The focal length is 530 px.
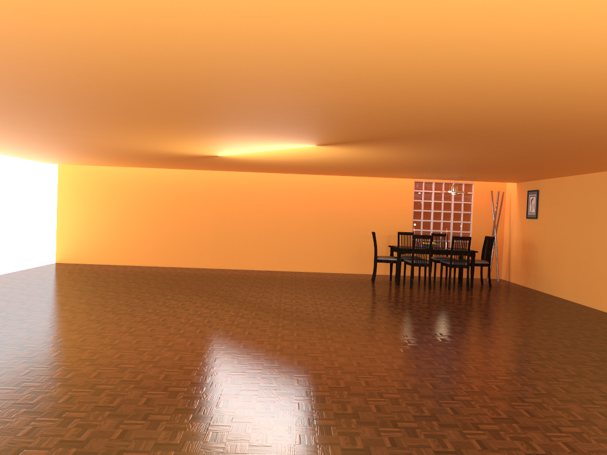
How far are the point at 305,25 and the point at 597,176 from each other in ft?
19.9

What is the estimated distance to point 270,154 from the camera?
19.7ft

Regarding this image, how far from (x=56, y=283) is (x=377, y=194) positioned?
5.37 metres

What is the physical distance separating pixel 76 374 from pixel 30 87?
1742mm

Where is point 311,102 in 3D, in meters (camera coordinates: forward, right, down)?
(3.12, 0.05, -0.74)

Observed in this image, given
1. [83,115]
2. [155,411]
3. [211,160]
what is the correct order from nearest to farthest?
[155,411], [83,115], [211,160]

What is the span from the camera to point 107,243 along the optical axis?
9330mm

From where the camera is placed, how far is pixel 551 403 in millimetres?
3078

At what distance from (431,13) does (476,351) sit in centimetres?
321

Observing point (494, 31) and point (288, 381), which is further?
point (288, 381)

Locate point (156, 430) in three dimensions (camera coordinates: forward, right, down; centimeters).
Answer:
(250, -70, 96)

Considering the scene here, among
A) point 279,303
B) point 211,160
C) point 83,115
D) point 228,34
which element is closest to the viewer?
point 228,34

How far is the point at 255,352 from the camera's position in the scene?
155 inches

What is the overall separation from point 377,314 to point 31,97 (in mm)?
3837

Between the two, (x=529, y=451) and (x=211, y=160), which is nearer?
(x=529, y=451)

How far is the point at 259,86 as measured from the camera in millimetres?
2766

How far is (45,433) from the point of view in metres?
2.41

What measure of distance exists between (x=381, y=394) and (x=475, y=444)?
2.38 feet

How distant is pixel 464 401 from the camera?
10.0 ft

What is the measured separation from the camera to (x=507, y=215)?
368 inches

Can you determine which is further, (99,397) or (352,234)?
(352,234)

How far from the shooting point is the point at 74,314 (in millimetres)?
5049

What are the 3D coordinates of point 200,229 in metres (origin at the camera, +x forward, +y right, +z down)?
(9.36, -1.83, 0.04)
